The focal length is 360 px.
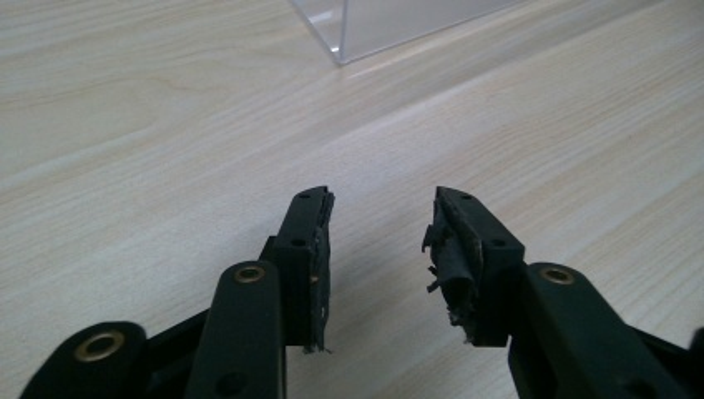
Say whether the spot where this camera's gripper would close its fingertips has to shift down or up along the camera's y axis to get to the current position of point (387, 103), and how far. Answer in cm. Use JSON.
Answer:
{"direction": "up", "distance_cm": 5.0}

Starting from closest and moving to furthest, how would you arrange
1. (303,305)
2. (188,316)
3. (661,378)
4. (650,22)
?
1. (661,378)
2. (303,305)
3. (188,316)
4. (650,22)

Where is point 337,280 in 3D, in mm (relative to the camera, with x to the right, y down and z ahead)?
(-5, 28, 126)

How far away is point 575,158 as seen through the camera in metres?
0.156

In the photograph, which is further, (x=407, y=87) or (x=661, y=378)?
(x=407, y=87)

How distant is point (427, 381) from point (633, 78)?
17.9 centimetres

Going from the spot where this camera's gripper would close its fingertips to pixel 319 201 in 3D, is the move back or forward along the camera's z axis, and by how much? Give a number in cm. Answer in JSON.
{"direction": "back", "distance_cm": 2.0}

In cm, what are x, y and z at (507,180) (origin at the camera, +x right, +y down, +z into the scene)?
(6.4, -0.8, 14.9)

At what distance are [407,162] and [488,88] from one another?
60 millimetres

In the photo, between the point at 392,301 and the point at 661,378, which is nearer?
the point at 661,378

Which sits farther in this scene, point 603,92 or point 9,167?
point 603,92

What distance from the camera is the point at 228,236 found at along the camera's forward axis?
129mm

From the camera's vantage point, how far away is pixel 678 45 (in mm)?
192

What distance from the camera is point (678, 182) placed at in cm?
15.5

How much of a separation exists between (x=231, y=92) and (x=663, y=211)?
18.9cm

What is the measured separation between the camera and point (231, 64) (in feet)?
0.535

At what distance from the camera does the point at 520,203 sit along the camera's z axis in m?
0.145

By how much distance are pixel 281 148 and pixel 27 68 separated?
0.380 feet

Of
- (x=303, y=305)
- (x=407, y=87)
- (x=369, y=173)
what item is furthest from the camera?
(x=407, y=87)

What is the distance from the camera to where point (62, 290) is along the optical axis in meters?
0.117

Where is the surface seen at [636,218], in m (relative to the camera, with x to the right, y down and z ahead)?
(0.116, 0.008, 0.146)

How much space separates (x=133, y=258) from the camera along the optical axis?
123mm

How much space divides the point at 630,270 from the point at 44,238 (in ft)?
0.699

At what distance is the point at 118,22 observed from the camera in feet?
0.554

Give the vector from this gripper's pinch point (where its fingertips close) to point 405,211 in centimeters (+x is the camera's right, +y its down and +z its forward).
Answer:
(1.1, -0.3, 2.6)

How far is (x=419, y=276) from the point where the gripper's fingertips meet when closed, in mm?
29

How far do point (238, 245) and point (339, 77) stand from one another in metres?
0.088
